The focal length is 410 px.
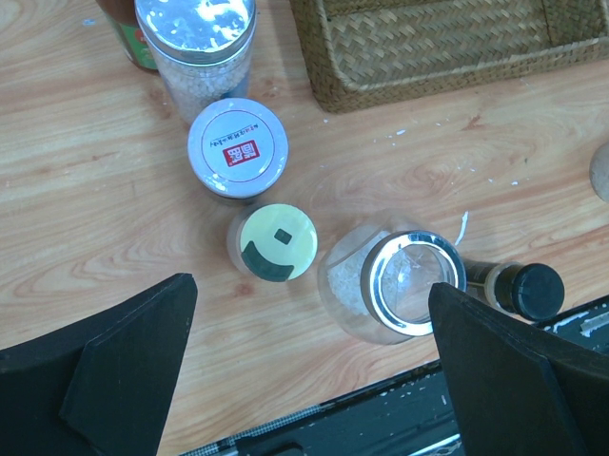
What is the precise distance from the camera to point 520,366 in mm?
79

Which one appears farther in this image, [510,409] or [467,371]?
[467,371]

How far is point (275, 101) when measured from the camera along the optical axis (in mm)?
353

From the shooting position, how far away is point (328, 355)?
0.358 metres

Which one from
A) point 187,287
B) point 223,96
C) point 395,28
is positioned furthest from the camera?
point 395,28

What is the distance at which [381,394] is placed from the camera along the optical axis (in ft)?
1.203

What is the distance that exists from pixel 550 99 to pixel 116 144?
0.406 meters

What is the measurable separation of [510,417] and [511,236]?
0.348 meters

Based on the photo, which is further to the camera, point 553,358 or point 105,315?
point 105,315

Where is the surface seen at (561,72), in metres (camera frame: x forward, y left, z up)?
(0.405, -0.258, 0.156)

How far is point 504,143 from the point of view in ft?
1.285

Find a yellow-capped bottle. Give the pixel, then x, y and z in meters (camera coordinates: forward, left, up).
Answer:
(274, 242), at (0.243, 0.018, -0.009)

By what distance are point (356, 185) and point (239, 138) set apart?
143 mm

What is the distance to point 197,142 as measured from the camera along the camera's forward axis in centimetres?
24.7

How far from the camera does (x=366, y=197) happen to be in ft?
1.203

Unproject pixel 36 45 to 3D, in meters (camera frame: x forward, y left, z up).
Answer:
(0.319, 0.207, 0.142)

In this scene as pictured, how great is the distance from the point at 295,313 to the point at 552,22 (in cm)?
37.4

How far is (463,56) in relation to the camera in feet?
1.260
